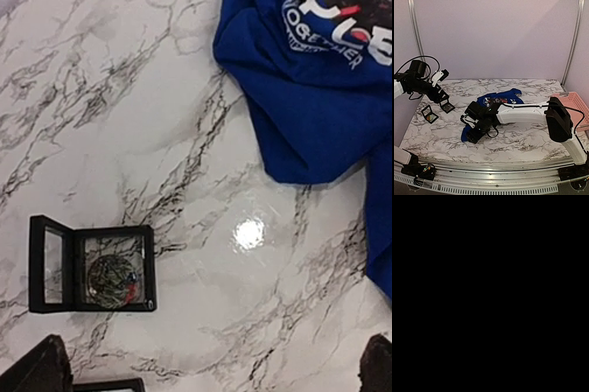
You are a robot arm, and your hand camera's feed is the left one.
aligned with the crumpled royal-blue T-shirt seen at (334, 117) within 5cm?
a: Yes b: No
b

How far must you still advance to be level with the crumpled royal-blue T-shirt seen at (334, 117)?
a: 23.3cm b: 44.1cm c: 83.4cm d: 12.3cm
a

